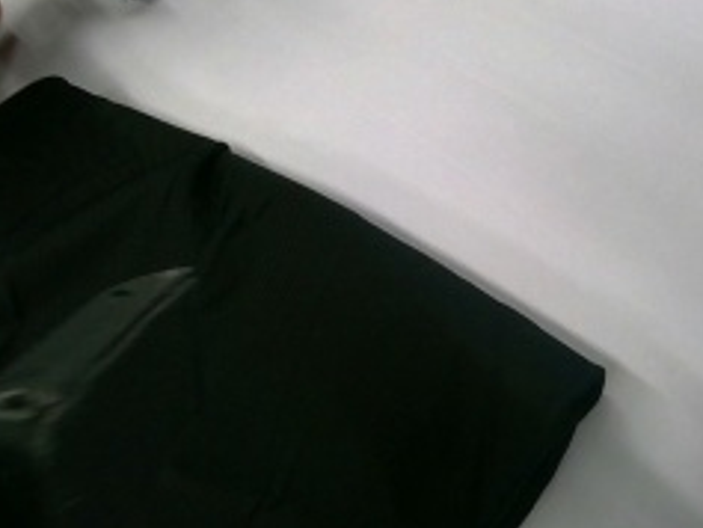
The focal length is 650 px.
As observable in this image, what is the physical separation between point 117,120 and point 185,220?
57 millimetres

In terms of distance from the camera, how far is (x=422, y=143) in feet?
0.53

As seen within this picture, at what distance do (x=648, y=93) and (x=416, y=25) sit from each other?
0.232ft

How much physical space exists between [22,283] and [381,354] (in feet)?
0.36

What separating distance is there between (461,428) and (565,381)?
0.02m

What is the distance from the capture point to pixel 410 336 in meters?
0.13

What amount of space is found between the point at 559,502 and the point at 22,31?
283 mm

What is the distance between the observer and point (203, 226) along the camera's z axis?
0.17 metres

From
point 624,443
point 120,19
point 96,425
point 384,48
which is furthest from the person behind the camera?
point 120,19

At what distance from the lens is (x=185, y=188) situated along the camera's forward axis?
178 mm

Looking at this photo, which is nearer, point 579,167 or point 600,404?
point 600,404

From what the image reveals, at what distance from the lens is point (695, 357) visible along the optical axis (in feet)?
0.37

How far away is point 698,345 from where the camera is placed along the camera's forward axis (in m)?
0.11

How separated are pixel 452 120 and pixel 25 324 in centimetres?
12.8

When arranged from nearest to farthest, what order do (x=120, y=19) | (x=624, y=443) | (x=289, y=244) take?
(x=624, y=443) → (x=289, y=244) → (x=120, y=19)

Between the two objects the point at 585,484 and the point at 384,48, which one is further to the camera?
the point at 384,48

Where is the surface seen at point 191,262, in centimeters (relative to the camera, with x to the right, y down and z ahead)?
(-4.0, 0.0, 16.8)

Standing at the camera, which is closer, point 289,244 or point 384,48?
point 289,244

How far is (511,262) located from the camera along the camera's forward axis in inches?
5.37

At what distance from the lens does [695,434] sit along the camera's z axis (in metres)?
0.11

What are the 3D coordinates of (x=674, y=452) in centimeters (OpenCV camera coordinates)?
(5.6, 3.2, 10.7)

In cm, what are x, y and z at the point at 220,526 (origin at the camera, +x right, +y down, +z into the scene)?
(-2.6, 5.2, 13.2)

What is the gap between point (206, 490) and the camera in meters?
0.13
